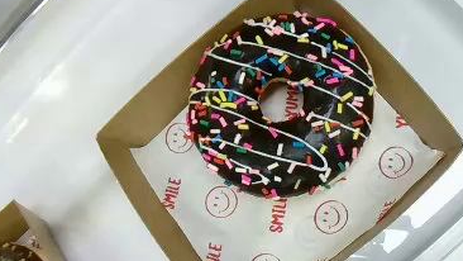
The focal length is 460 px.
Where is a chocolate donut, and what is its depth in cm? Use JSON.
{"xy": [285, 159], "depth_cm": 20.8}
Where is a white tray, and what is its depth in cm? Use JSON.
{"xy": [12, 131], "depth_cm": 28.1}
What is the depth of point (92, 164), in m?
0.265
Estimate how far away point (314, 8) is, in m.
0.234
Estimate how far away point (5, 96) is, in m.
0.288
